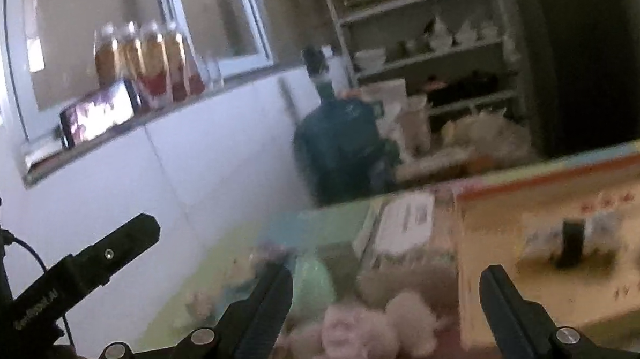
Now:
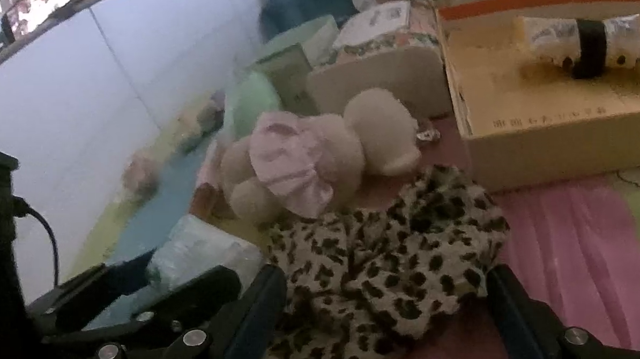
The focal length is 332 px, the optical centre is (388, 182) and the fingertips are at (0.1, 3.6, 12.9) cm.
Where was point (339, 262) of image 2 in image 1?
out of view
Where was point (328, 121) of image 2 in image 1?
[375, 317]
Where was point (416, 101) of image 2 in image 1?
[436, 294]
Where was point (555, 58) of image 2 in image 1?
[542, 258]
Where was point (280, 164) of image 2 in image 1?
[344, 349]
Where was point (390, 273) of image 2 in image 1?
out of view
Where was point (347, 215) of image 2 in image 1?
out of view
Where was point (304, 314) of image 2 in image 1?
out of view
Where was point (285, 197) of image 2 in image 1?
out of view
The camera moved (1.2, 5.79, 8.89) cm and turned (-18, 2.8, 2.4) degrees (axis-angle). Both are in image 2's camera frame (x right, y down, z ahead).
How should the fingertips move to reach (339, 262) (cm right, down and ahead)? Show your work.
Match in image 1: out of view, so can't triangulate
Depth by eye ≈ 12.0 cm
Right of the camera = (x - centre x) × depth / focal length = (339 - 388) × 12.0 / 332 = -1.8 cm
Down from the camera = (y - centre y) × depth / focal length = (262 - 182) × 12.0 / 332 = 2.9 cm
Offset = (right, down, depth) - fingertips = (-1.8, 2.9, 12.0) - (0.1, 3.6, 12.9) = (-1.9, -0.7, -0.9) cm
Would closing now pinch that exact spot? yes
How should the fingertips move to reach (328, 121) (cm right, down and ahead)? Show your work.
Match in image 1: (375, 317)
Lens distortion: too large to triangulate
Depth by eye ≈ 16.6 cm
Right of the camera = (x - centre x) × depth / focal length = (328 - 388) × 16.6 / 332 = -3.0 cm
Down from the camera = (y - centre y) × depth / focal length = (121 - 182) × 16.6 / 332 = -3.1 cm
Offset = (right, down, depth) - fingertips = (-3.0, -3.1, 16.6) - (0.1, 3.6, 12.9) = (-3.1, -6.7, 3.7) cm
Would closing now pinch that exact spot? no
